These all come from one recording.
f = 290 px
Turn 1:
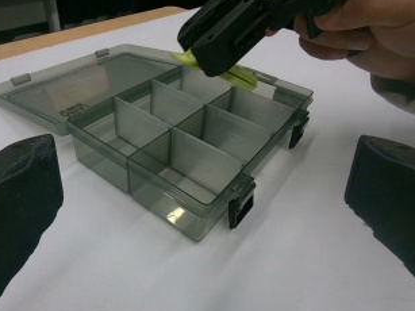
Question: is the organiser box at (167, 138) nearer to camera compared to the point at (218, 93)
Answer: yes

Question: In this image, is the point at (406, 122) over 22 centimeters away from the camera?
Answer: yes

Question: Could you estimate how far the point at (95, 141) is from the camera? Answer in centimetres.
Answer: 20.0

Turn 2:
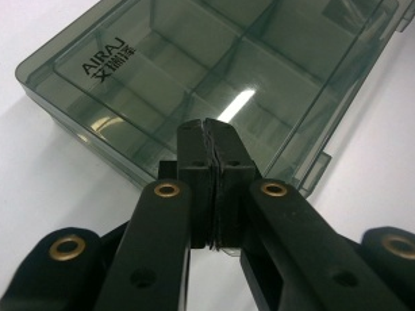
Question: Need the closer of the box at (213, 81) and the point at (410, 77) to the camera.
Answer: box at (213, 81)

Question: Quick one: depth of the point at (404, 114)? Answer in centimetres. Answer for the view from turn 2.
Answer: 22.9

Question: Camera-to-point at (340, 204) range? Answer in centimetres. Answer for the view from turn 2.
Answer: 19.1

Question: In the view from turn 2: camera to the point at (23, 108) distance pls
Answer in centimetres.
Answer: 17.1

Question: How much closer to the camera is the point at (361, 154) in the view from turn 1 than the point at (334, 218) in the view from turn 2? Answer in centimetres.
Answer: 11.3

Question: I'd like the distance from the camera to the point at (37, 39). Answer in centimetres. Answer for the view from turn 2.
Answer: 18.9

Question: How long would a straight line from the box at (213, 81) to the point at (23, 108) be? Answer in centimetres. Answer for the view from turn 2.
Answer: 12.3

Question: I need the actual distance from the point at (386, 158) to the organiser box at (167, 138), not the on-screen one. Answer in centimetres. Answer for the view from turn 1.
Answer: 17.1

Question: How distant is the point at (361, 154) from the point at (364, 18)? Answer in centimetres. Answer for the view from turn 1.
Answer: 13.7

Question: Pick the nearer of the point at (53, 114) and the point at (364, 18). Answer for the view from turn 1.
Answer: point at (364, 18)

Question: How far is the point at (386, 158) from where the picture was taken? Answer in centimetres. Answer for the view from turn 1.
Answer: 6.8

